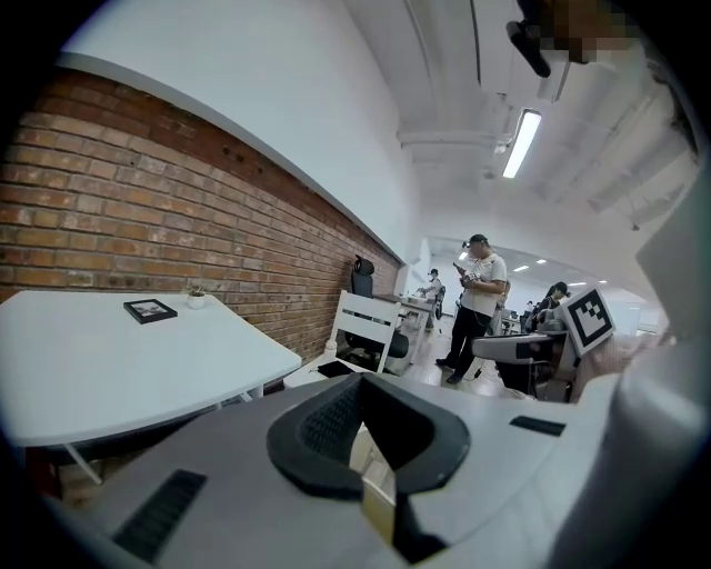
**From the camera, how far is point x=353, y=157?**
About 1.04 m.

**I want to know how far the person seen at x=479, y=307 is from the camera.**
About 1.53 m.

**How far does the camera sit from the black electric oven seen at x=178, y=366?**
Not in the image.

**Depth-wise, how much farther is point x=361, y=183 than point x=349, y=315?**
About 0.23 m.

